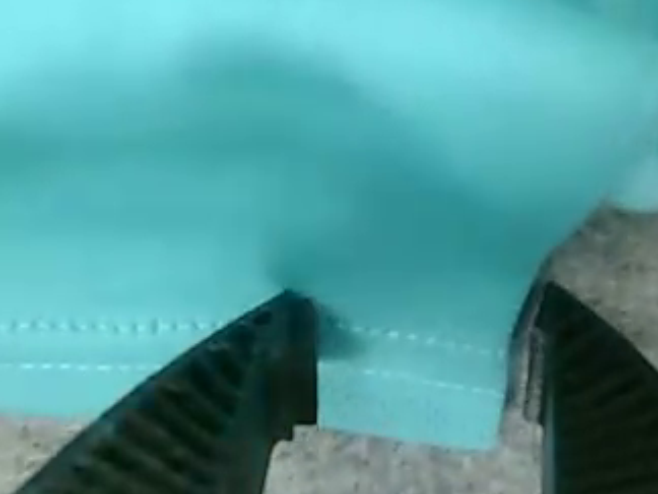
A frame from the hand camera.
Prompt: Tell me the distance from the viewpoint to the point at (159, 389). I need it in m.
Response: 0.110 m or so.

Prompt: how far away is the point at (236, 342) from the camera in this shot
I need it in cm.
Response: Roughly 11.8 cm.

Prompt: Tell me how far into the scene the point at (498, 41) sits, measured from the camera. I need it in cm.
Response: The depth is 9.3 cm.

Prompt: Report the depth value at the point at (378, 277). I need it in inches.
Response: 4.7 in or so.

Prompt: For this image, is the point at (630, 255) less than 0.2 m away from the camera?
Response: yes

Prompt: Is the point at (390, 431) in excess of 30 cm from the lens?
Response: no

